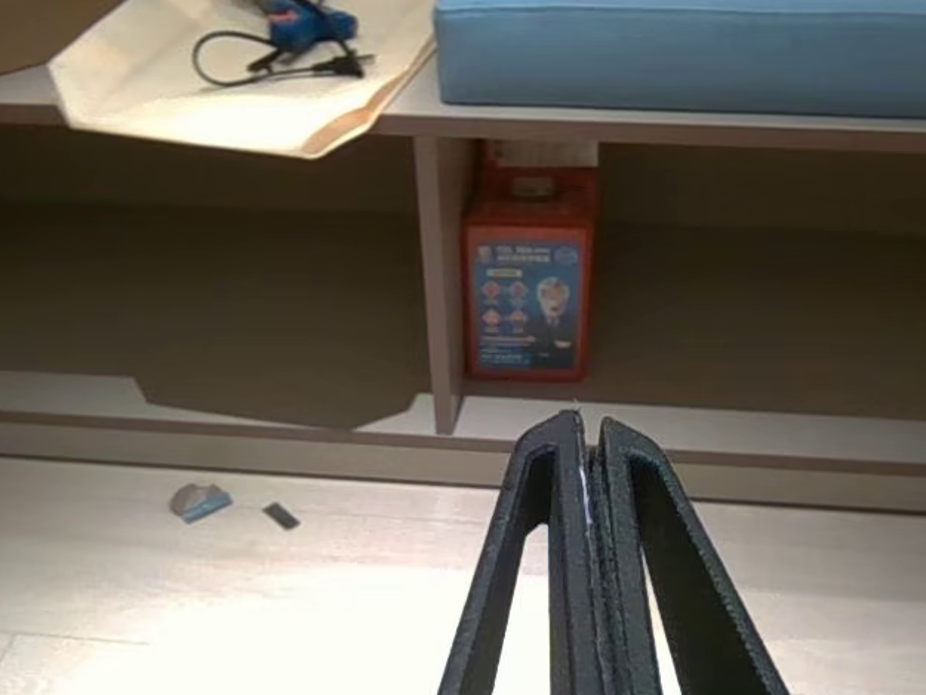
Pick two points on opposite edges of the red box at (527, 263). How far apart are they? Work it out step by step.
True span ≈ 22.9 cm
Edges: (523, 378), (532, 169)
Apparent span = √((532 − 523)² + (378 − 169)²) = 209 px
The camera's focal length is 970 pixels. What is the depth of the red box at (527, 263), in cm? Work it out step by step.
Depth = focal length × true span / apparent span = 970 × 22.9 / 209 = 106.3 cm
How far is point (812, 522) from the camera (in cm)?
105.7
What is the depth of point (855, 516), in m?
1.064
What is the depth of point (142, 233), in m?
1.373
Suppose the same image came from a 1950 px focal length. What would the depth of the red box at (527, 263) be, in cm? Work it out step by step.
Depth = focal length × true span / apparent span = 1950 × 22.9 / 209 = 213.7 cm
